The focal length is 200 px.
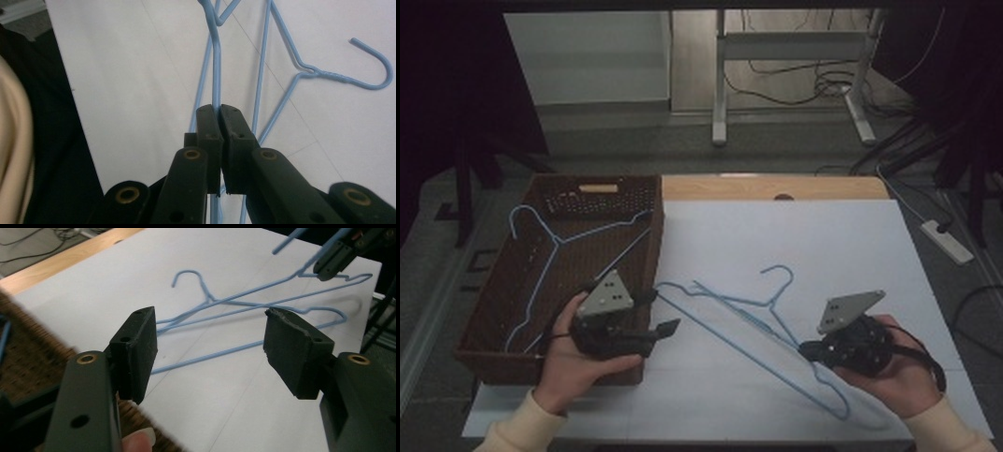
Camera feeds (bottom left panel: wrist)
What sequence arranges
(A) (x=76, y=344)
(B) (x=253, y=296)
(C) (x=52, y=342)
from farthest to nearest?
1. (B) (x=253, y=296)
2. (A) (x=76, y=344)
3. (C) (x=52, y=342)

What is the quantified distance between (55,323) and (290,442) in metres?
0.349

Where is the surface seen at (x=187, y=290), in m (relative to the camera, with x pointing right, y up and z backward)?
(-0.019, 0.088, -0.358)

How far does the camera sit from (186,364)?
0.267 metres

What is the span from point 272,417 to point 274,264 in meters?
0.311

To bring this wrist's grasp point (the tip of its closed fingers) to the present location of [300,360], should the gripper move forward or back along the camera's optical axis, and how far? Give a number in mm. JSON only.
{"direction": "back", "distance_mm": 24}

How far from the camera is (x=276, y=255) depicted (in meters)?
0.433

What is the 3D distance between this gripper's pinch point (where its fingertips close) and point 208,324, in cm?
20.4

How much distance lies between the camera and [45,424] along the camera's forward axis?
0.065 metres

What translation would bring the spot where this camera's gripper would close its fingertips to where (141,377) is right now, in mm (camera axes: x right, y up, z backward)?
(-28, -20, 23)

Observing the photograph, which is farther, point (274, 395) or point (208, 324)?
point (208, 324)

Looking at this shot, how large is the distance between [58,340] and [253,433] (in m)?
0.203

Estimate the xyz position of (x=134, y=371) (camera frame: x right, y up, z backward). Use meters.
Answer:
(-0.025, -0.012, -0.080)

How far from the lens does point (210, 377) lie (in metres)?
0.257

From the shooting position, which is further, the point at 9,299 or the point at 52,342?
the point at 9,299

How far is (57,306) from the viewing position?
0.322 meters

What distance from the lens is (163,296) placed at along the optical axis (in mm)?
345

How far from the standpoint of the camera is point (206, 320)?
0.315m

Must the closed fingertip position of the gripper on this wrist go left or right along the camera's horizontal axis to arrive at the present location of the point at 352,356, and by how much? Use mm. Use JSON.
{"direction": "right", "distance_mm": 52}

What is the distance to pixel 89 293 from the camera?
342 millimetres

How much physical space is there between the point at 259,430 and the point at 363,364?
0.575ft

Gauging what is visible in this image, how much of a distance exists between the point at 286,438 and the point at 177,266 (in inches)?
13.32

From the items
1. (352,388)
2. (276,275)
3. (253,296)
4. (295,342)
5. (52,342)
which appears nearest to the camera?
(352,388)

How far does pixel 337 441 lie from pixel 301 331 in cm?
4.1

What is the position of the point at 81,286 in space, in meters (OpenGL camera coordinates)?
(-0.204, 0.094, -0.353)

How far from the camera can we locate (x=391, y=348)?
0.923m

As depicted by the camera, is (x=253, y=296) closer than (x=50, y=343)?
No
